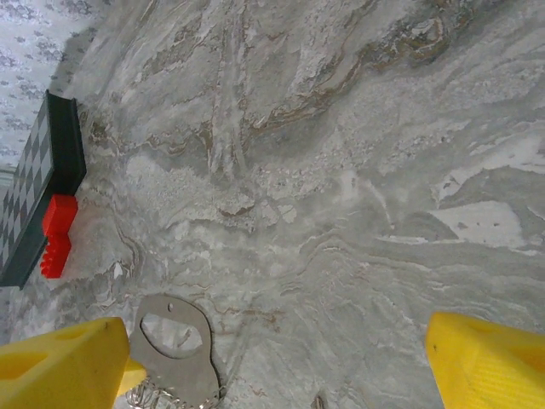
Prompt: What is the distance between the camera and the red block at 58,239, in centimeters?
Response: Its depth is about 49.3 centimeters.

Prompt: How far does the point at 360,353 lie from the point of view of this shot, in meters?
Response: Around 0.174 meters.

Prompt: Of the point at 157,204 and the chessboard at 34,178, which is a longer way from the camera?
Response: The chessboard at 34,178 is the farther one.

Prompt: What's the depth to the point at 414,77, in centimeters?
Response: Its depth is about 17.3 centimeters.

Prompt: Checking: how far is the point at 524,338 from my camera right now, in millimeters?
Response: The camera is 74 millimeters from the point at 524,338.

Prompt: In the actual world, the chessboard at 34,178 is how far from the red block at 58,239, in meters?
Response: roughly 0.119 meters

